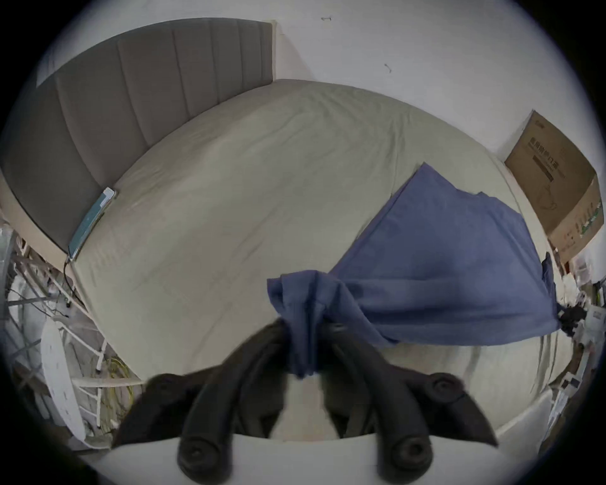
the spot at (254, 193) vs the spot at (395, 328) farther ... the spot at (254, 193)
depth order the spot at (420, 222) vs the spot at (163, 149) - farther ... the spot at (163, 149)
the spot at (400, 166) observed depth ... 26.7 cm
